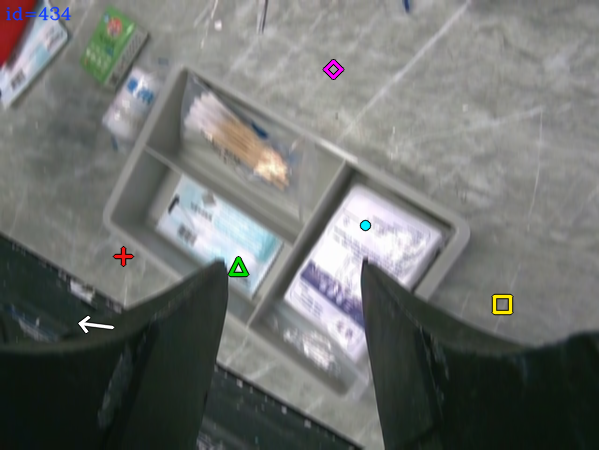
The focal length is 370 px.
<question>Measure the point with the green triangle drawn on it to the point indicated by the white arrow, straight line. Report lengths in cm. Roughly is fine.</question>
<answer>About 18 centimetres</answer>
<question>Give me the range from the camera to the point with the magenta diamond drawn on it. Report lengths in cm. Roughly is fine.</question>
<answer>About 27 centimetres</answer>
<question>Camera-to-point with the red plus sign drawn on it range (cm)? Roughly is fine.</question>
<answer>About 33 centimetres</answer>
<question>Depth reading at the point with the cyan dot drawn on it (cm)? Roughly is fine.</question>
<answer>About 24 centimetres</answer>
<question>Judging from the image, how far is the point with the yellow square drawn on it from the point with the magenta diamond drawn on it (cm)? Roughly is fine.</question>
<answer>About 20 centimetres</answer>
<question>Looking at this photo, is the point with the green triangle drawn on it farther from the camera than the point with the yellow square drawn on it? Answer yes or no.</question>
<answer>Yes</answer>
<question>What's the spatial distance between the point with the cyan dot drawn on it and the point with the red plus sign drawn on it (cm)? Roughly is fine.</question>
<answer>About 22 centimetres</answer>
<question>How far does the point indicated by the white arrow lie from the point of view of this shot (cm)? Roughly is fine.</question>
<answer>About 34 centimetres</answer>
